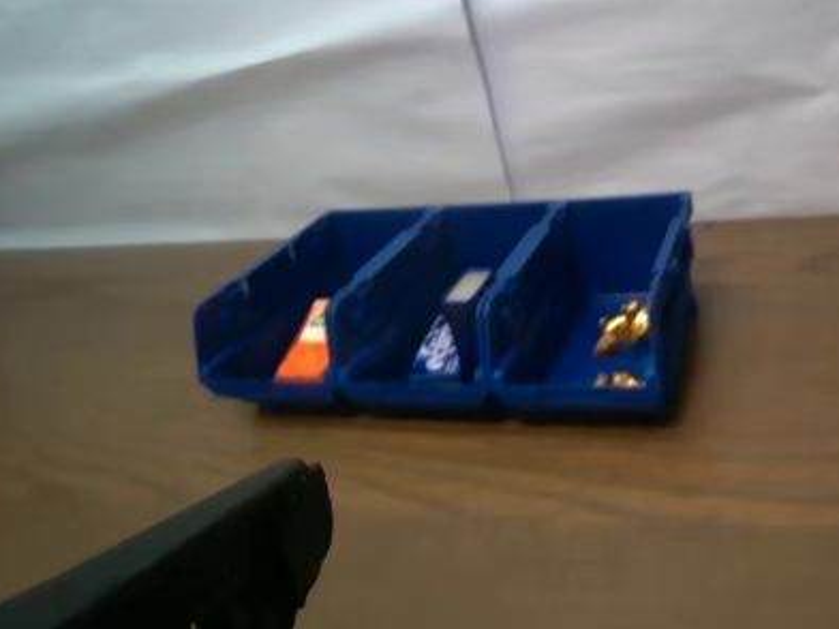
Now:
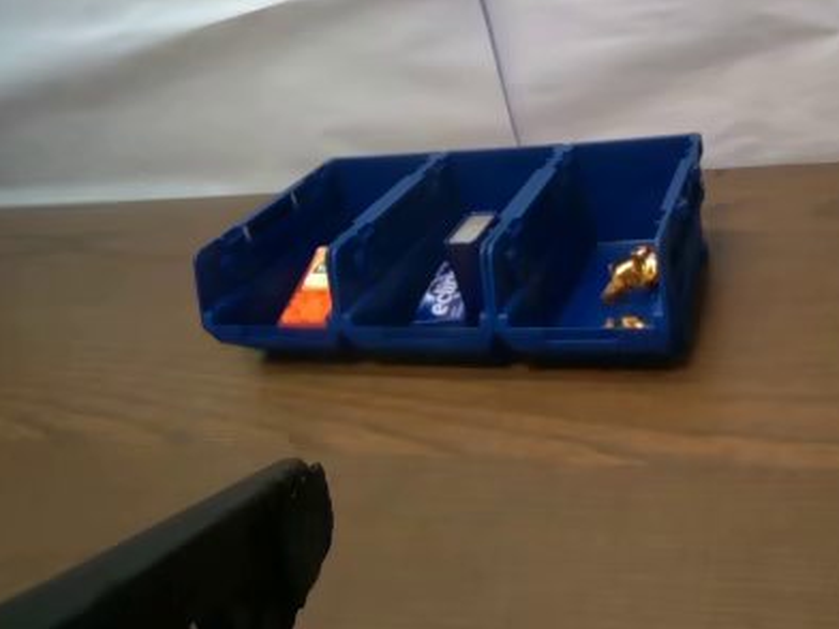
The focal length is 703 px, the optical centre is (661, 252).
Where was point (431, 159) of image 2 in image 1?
[427, 214]
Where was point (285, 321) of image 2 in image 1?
[282, 375]
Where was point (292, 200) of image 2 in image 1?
[289, 253]
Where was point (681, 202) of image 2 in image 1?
[672, 262]
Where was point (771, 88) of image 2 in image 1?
[759, 145]
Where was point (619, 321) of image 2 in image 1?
[611, 378]
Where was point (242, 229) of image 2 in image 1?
[241, 284]
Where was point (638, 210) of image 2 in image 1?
[630, 265]
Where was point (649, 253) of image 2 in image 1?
[640, 308]
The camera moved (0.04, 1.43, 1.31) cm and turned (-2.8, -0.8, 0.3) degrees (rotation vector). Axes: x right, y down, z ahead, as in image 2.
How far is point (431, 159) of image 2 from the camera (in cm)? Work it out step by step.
In image 1: (427, 214)
Lens distortion: small
Without the rotation = (427, 214) rotated by (2.8, 0.8, -0.3) degrees = (437, 181)
Disparity in y = 181 - 159 = 22 px
Pixels from centre = 181 - 252 = -71 px
Depth = (focal length * move down - pixels from centre * move ahead) / disparity = (703 * 1.43 - (-71) * 1.31) / 22 = (1005.29 - (-93.01)) / 22 = 1098.3 / 22 = 49.9 cm
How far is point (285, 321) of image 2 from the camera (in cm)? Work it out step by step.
In image 1: (282, 375)
Lens distortion: small
Without the rotation = (282, 375) rotated by (2.8, 0.8, -0.3) degrees = (298, 341)
Disparity in y = 341 - 321 = 20 px
Pixels from centre = 341 - 252 = 89 px
Depth = (focal length * move down - pixels from centre * move ahead) / disparity = (703 * 1.43 - 89 * 1.31) / 20 = (1005.29 - 116.59) / 20 = 888.7 / 20 = 44.4 cm
